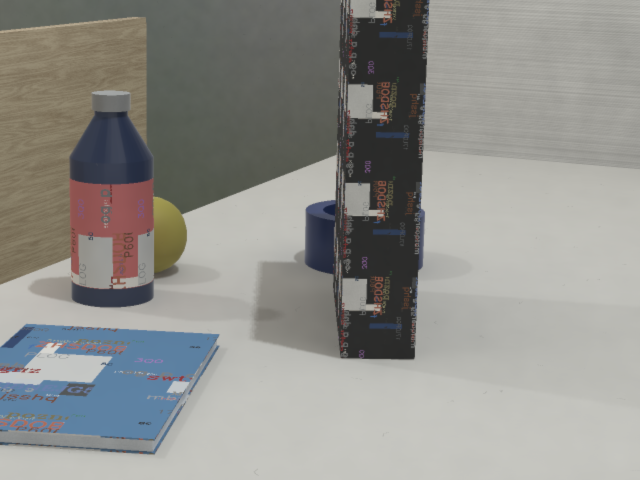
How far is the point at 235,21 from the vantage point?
373.6 cm

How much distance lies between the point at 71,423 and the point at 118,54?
121.8 centimetres

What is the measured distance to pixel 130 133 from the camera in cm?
107.0

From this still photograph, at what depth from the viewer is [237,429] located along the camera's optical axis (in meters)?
0.827

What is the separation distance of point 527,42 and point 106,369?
1.036 meters

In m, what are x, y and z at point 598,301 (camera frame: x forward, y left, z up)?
(1.133, -0.229, -0.051)

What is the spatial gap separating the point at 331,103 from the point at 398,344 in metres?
2.807

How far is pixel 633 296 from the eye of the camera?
115.1 centimetres

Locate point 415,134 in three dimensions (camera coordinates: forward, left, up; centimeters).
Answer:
(93.2, -6.5, 7.1)

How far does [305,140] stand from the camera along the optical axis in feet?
12.375

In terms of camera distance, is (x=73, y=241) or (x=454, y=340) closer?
(x=454, y=340)

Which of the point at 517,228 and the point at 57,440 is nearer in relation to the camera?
the point at 57,440

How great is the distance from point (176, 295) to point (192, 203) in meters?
2.765

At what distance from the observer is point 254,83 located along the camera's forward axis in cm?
376.3

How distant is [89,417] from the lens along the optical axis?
32.07 inches

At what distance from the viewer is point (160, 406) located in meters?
0.836

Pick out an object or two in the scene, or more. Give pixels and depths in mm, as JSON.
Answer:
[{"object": "book", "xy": [97, 386], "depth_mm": 869}]

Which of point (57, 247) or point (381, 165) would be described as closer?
point (381, 165)
